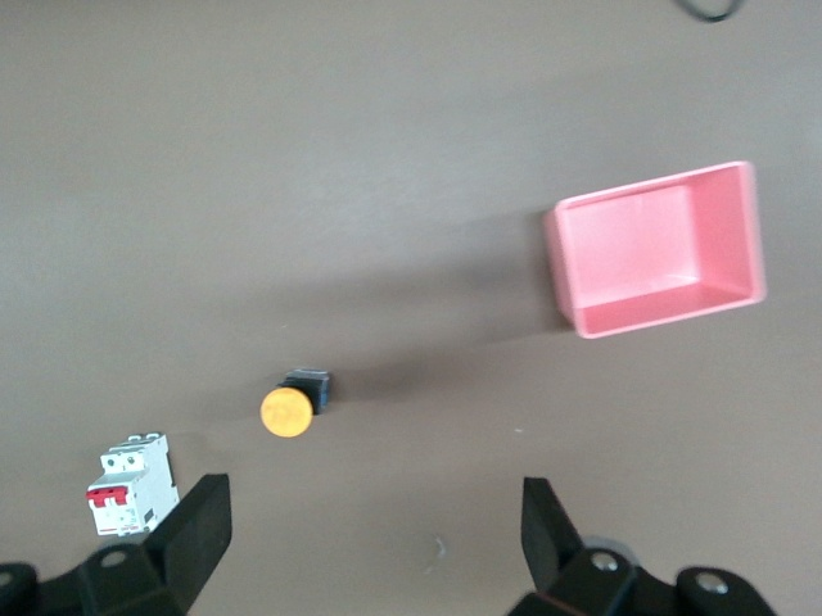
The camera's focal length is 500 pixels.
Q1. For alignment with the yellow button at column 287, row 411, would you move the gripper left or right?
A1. Left

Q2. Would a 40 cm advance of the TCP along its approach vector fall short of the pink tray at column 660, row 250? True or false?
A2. False

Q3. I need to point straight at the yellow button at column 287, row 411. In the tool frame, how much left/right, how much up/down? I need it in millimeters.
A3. Left 84 mm and down 42 mm

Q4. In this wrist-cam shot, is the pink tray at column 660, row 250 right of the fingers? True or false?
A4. True

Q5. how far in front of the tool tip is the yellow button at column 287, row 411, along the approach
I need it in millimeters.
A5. About 212 mm

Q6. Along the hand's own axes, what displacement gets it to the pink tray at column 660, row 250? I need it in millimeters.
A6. Right 234 mm, up 80 mm and forward 287 mm

